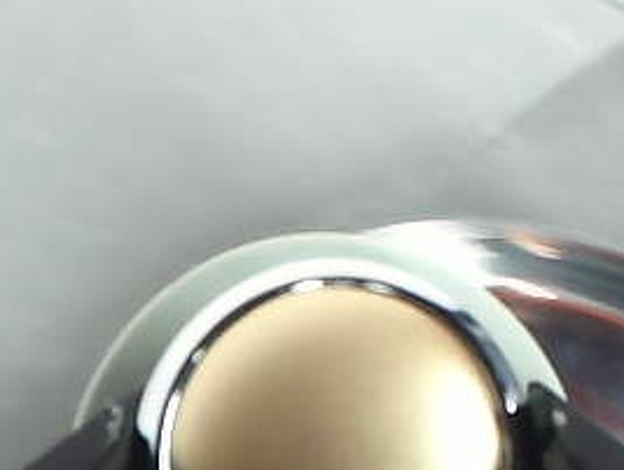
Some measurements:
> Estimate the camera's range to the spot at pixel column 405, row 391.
11.4 cm
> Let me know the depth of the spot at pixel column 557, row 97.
56.5 cm
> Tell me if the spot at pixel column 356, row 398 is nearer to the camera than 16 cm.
yes
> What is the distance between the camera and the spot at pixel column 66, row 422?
43.2 cm
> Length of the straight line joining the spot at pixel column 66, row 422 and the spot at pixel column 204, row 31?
23.1 cm
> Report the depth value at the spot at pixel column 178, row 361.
11.7 cm
